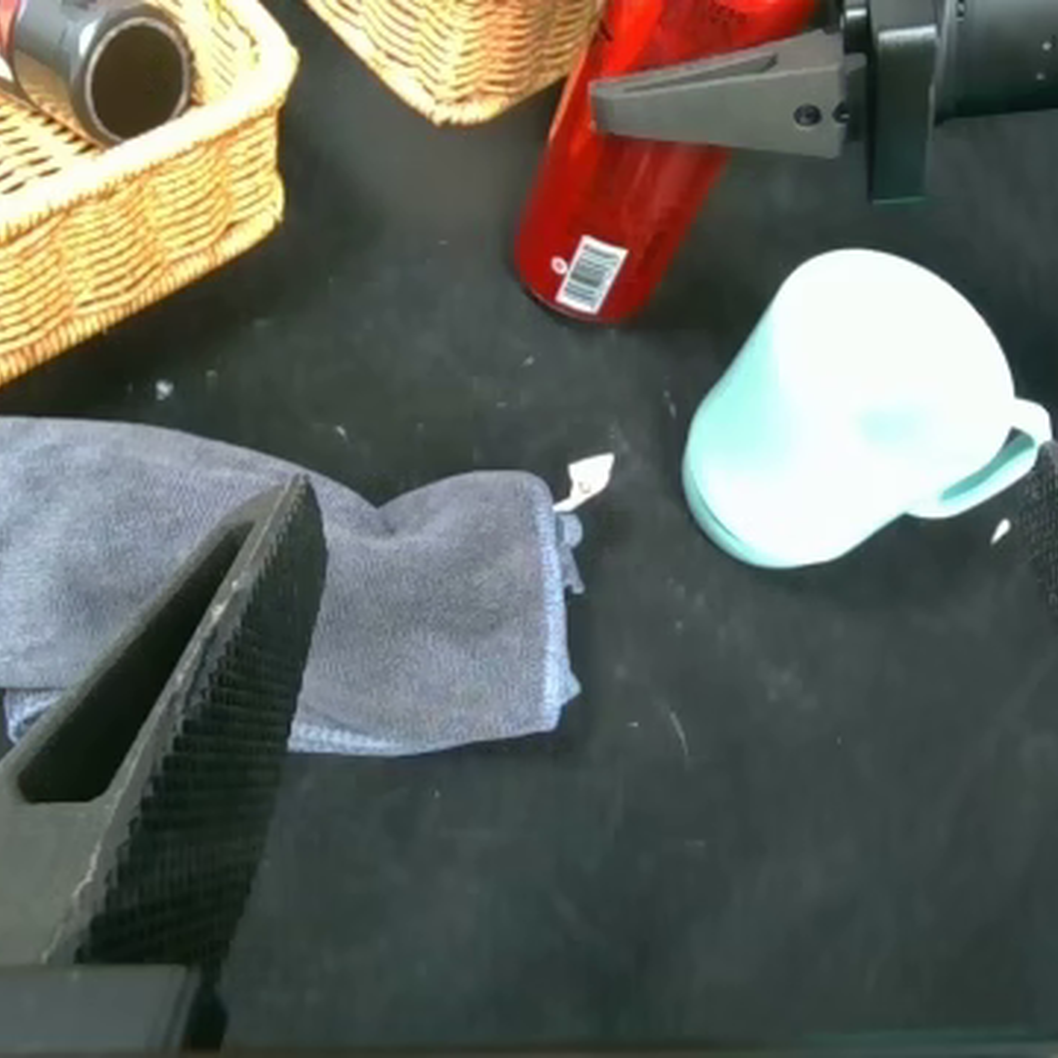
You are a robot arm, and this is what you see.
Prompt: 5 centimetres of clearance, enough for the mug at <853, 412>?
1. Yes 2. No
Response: 2

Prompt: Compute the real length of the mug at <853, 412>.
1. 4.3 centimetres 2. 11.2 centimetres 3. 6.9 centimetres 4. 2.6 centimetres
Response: 2

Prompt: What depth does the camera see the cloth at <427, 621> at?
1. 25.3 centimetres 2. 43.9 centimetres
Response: 1

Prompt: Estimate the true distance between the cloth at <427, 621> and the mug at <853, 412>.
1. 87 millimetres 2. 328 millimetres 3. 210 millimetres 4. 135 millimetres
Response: 4

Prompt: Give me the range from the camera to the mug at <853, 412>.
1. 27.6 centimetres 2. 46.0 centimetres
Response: 1

